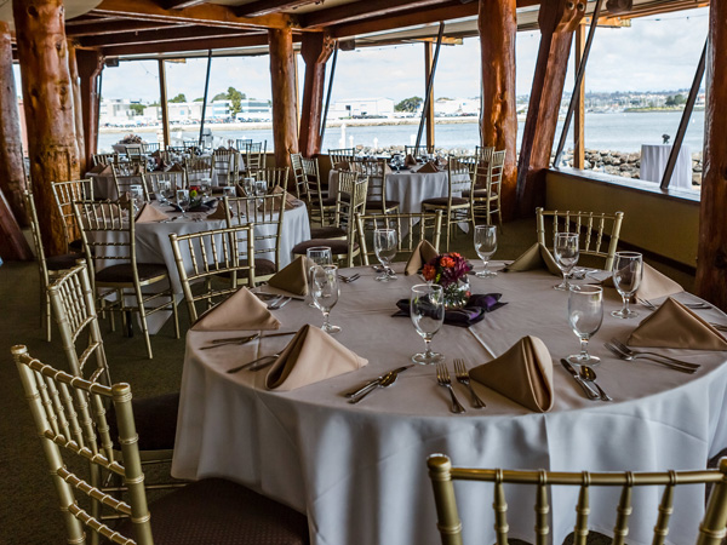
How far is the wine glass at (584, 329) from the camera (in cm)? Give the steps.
Edge pixels: (585, 284), (585, 365)
Physical span ≈ 20.3 cm
Span in the image = 365 − 284 = 81 px
Focal length ≈ 660 px
Depth = focal length × physical span / span in the image = 660 × 20.3 / 81 = 165.4 cm
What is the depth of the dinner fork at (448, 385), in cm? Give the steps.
Edge pixels: (438, 363), (459, 413)
Physical span ≈ 13.4 cm
Span in the image = √((459 − 438)² + (413 − 363)²) = 54 px
Depth = focal length × physical span / span in the image = 660 × 13.4 / 54 = 163.8 cm
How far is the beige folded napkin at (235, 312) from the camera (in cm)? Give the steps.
Edge pixels: (192, 326), (280, 324)
Physical span ≈ 28.3 cm
Span in the image = √((280 − 192)² + (326 − 324)²) = 88 px
Depth = focal length × physical span / span in the image = 660 × 28.3 / 88 = 212.2 cm
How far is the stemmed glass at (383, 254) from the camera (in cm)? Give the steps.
Edge pixels: (385, 228), (385, 281)
Physical span ≈ 20.7 cm
Span in the image = 281 − 228 = 53 px
Depth = focal length × physical span / span in the image = 660 × 20.7 / 53 = 257.8 cm
